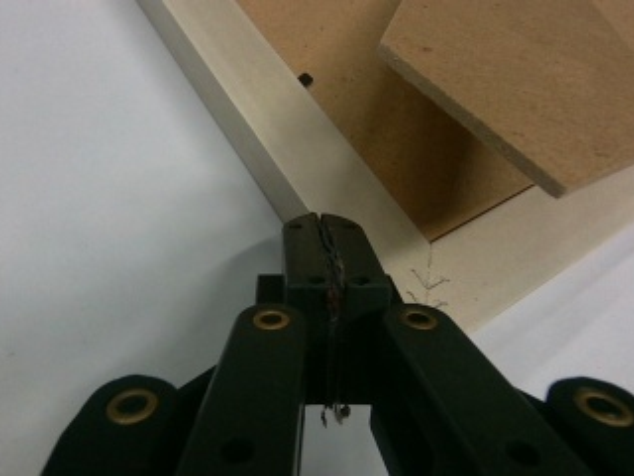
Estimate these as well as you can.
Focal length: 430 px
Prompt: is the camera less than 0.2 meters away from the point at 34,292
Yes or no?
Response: yes

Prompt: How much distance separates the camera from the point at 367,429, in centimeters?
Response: about 10.0 centimeters

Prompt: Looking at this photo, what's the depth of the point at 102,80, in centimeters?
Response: about 14.4 centimeters

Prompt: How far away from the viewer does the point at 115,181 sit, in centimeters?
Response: about 12.6 centimeters

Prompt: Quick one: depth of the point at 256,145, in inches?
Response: about 4.7 inches

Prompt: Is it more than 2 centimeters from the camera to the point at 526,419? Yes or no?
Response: yes

